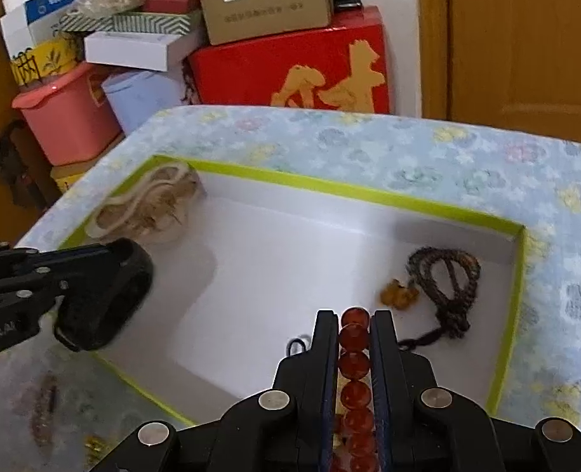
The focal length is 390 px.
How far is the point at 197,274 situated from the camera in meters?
0.245

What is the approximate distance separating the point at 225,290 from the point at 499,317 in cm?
15.3

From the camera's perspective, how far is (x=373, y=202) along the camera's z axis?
0.219m

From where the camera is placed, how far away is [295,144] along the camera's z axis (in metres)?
0.329

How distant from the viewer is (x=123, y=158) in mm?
394

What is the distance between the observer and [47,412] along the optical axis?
19.1 centimetres

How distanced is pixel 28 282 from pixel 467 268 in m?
0.214

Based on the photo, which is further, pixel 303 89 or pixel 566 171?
pixel 303 89

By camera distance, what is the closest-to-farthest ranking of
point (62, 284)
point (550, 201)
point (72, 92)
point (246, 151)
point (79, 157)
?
point (62, 284), point (550, 201), point (246, 151), point (72, 92), point (79, 157)

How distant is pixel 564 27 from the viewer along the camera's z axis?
63.2 cm

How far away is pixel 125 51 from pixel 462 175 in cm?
67.0

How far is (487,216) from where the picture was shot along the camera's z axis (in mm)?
183

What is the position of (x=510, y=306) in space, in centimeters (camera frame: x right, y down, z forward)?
(9.6, 3.2, 15.1)

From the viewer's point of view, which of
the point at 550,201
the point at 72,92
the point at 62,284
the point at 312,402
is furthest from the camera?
the point at 72,92

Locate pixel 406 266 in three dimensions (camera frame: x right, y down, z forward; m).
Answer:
(0.063, 0.017, 0.207)

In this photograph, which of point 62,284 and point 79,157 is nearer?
point 62,284

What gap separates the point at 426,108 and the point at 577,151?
702 mm

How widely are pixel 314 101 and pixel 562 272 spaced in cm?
67.1

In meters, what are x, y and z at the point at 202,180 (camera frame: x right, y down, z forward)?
(-0.068, -0.042, 0.292)

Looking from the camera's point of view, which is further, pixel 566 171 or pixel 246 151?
pixel 246 151

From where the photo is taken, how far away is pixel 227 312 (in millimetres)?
218

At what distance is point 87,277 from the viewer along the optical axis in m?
0.182

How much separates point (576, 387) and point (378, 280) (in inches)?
4.73
